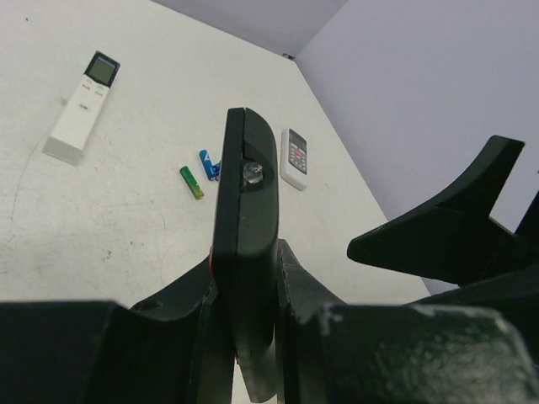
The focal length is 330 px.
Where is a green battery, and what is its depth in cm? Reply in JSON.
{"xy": [191, 183], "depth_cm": 39.9}
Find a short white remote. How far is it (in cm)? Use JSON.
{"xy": [70, 135], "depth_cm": 30.2}
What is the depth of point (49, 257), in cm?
26.3
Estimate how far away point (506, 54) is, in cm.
62.4
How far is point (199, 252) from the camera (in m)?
0.364
